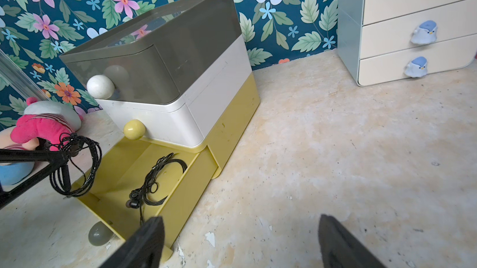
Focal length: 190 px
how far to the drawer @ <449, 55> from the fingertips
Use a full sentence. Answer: Measured at the fingertips, my distance to the drawer @ <449, 55> is 44.2cm.
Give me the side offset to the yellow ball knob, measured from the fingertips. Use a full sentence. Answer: To be in line with the yellow ball knob, the fingertips should slide 14.7cm to the left.
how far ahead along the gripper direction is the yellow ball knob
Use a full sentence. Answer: The yellow ball knob lies ahead of the gripper tips, along the gripper axis, by 17.9cm.
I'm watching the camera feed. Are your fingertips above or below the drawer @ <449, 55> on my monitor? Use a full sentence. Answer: In the photo, the fingertips are below the drawer @ <449, 55>.
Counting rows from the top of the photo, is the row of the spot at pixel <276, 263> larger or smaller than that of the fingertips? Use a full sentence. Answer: The row number is larger for the spot at pixel <276, 263>.
